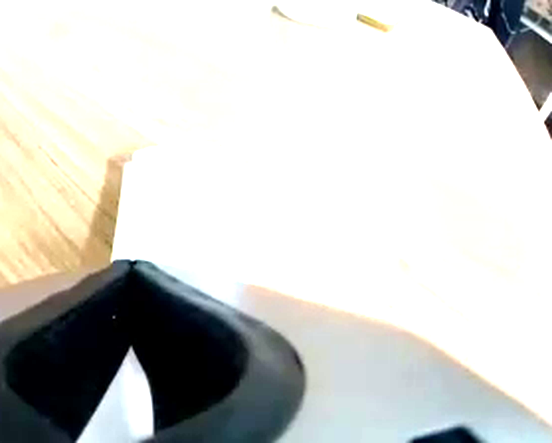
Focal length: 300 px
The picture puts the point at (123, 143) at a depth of 18.0 centimeters.
